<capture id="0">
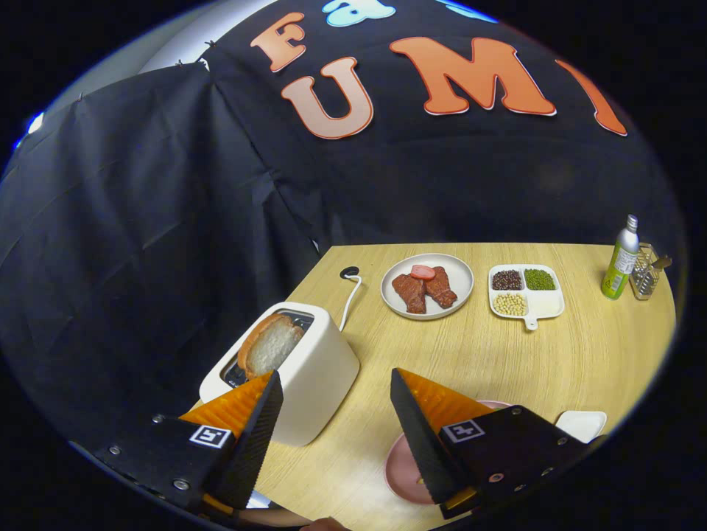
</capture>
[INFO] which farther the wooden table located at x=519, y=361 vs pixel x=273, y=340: the wooden table located at x=519, y=361
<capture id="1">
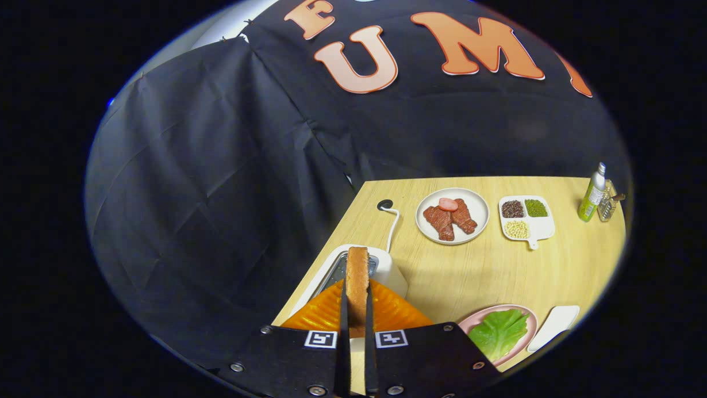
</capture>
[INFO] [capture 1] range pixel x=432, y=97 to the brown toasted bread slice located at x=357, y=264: 64.3 cm
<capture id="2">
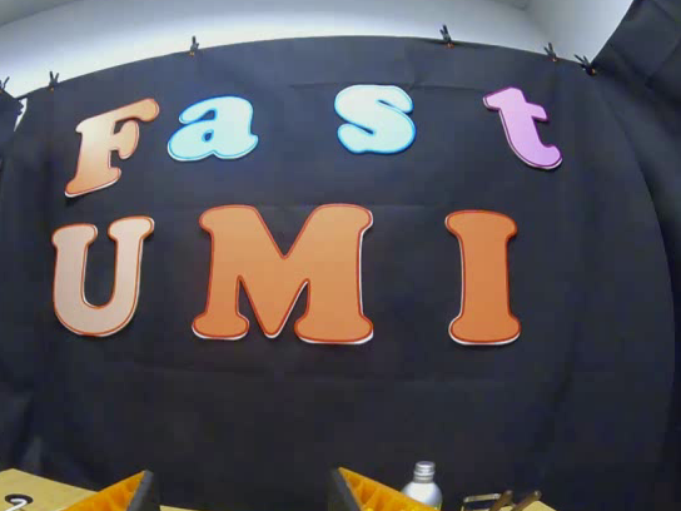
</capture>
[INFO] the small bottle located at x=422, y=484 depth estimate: 44.0 cm
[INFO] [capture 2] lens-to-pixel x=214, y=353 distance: 78.7 cm
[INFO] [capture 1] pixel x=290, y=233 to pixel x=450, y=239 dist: 70.9 cm
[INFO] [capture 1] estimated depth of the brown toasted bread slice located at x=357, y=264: 14.4 cm
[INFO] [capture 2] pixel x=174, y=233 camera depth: 88.3 cm
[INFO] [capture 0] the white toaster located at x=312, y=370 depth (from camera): 26.4 cm
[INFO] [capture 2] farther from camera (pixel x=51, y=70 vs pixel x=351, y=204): pixel x=51, y=70
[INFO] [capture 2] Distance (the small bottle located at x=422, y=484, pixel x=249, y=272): 57.7 cm
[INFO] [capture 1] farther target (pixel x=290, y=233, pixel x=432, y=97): pixel x=290, y=233
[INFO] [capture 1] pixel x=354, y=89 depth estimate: 64.3 cm
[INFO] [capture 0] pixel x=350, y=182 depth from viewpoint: 81.1 cm
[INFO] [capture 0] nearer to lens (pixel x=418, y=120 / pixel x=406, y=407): pixel x=406, y=407
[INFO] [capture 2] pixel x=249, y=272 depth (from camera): 83.8 cm
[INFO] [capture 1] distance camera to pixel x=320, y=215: 98.7 cm
